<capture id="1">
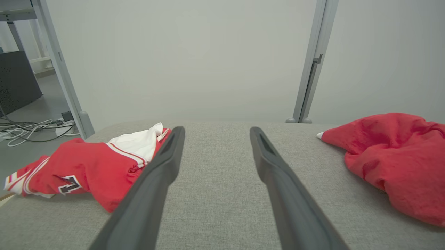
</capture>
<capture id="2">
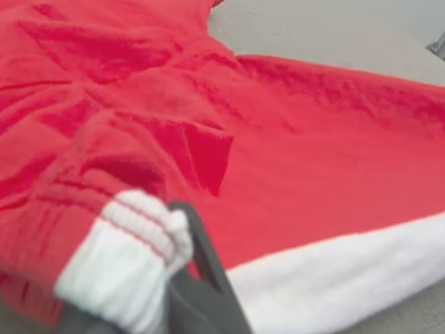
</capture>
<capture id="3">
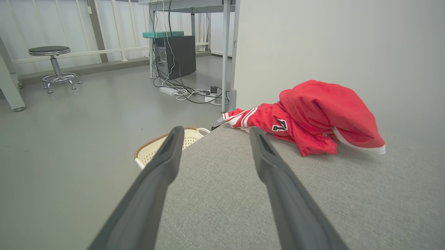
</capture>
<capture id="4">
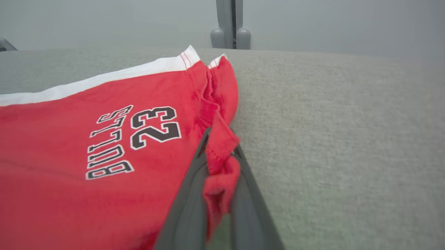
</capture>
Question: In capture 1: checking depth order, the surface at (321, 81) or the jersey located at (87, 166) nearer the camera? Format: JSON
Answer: {"value": "jersey located at (87, 166)"}

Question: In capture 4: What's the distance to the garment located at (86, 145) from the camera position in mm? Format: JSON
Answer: {"value_mm": 114}

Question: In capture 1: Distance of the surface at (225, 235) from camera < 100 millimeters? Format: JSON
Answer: {"value": false}

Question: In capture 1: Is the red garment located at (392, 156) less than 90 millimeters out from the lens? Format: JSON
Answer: {"value": false}

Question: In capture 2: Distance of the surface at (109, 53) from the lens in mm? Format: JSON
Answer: {"value_mm": 237}

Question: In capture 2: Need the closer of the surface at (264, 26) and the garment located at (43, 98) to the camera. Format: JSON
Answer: {"value": "garment located at (43, 98)"}

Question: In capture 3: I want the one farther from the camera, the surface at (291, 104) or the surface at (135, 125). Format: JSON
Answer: {"value": "surface at (135, 125)"}

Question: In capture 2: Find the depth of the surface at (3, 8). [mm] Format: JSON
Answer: {"value_mm": 221}

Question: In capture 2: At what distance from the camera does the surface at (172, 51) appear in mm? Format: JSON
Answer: {"value_mm": 272}

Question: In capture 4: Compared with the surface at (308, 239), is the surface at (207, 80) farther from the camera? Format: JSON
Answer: {"value": true}

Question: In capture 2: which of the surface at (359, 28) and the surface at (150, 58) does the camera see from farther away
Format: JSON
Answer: {"value": "surface at (359, 28)"}

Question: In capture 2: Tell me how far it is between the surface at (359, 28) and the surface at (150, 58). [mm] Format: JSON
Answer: {"value_mm": 349}

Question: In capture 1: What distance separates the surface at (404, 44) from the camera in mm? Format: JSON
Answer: {"value_mm": 561}

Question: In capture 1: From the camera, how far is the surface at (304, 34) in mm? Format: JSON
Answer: {"value_mm": 576}

